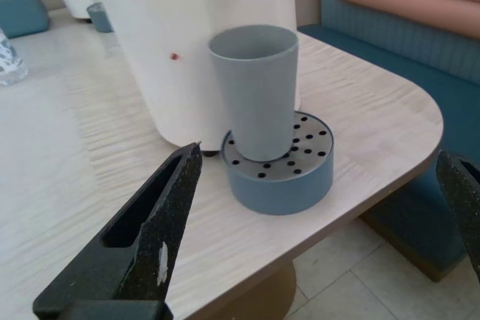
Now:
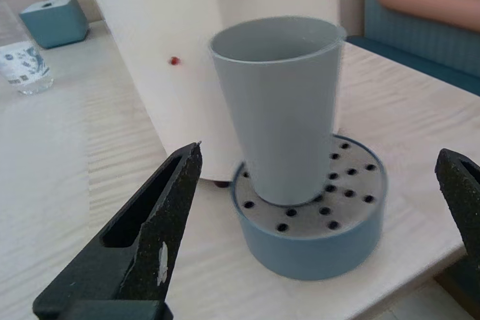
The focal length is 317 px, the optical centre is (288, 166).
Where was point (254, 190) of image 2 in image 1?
[238, 152]
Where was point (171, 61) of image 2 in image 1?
[172, 57]
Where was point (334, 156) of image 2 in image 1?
[296, 126]
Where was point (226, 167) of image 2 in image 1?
[215, 138]
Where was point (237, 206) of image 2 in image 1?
[227, 164]
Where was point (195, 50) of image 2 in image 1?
[192, 49]
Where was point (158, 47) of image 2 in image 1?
[159, 45]
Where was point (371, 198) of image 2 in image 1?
[323, 153]
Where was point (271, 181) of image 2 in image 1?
[252, 143]
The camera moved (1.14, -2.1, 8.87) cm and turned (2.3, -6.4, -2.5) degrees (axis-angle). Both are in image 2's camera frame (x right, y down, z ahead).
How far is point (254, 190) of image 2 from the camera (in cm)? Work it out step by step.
Match in image 1: (238, 152)
Lens distortion: small
Corrected for the turn = (238, 152) rotated by (-2.3, 6.4, 2.5) degrees = (274, 163)
Shift in y = 163 − 190 = -27 px
Pixels from centre = 163 − 166 = -3 px
Depth = (focal length × move down − pixels from centre × move ahead) ÷ shift = (317 × (-2.1) − (-3) × 8.87) ÷ (-27) = (-665.7 − (-26.61)) ÷ (-27) = -639.09 ÷ (-27) = 23.7 cm
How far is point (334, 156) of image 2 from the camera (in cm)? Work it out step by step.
Match in image 1: (296, 126)
Lens distortion: small
Corrected for the turn = (296, 126) rotated by (-2.3, 6.4, 2.5) degrees = (333, 140)
Shift in y = 140 − 156 = -16 px
Pixels from centre = 140 − 166 = -26 px
Depth = (focal length × move down − pixels from centre × move ahead) ÷ shift = (317 × (-2.1) − (-26) × 8.87) ÷ (-16) = (-665.7 − (-230.62)) ÷ (-16) = -435.08 ÷ (-16) = 27.2 cm
